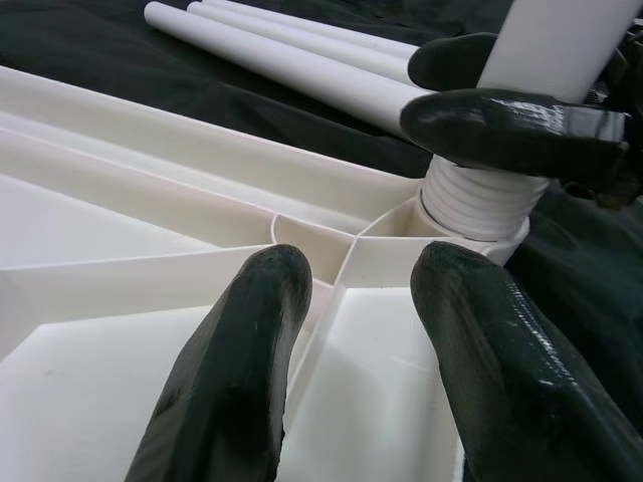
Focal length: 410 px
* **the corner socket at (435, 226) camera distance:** 19.1 cm
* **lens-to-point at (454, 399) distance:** 7.7 cm
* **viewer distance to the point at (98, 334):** 15.8 cm
